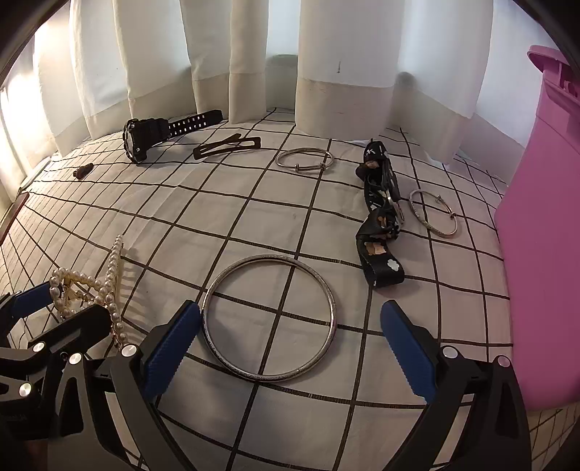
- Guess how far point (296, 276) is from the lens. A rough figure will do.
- 0.13 meters.
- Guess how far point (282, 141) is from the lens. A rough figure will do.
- 0.22 meters.
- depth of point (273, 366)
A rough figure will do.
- 0.10 meters.
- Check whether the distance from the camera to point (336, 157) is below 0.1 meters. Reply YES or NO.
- NO.
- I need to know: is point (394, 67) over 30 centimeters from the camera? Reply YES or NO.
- NO.
